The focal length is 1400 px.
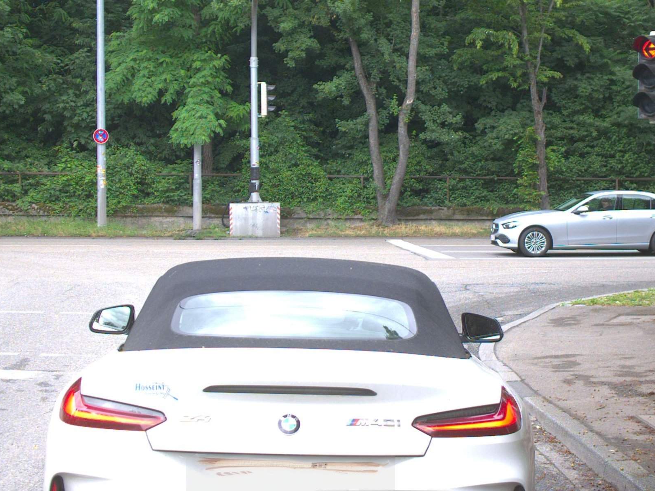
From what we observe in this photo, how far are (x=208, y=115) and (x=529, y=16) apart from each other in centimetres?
941

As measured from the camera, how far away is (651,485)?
7.44 m

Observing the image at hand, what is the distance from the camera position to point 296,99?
4349 centimetres

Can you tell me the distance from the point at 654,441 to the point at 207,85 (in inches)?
1299

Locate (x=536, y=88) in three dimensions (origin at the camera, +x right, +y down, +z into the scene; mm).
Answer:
(6354, -4722, 42650)

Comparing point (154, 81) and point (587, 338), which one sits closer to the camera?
point (587, 338)

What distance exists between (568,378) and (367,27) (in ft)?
91.9

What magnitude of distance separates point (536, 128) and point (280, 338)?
3646 cm

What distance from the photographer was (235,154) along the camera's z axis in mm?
42291

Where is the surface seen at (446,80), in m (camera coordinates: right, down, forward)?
(3.52, -4.82, 41.26)

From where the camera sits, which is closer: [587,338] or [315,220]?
[587,338]

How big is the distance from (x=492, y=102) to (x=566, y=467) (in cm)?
3369

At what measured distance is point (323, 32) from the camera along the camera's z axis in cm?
4042

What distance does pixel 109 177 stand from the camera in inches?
1612

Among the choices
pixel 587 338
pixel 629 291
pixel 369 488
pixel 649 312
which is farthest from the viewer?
pixel 629 291

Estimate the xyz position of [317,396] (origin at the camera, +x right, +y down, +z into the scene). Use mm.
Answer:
(-32, 503, 4693)

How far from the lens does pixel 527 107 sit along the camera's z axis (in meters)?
43.4

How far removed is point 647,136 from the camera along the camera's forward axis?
41352 millimetres

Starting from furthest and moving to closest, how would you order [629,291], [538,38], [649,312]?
[538,38], [629,291], [649,312]

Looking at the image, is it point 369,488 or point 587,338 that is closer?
point 369,488

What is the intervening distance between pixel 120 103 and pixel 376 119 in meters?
8.11

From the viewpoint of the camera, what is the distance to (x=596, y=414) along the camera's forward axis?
10.2 m

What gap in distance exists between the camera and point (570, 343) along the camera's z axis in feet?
48.8
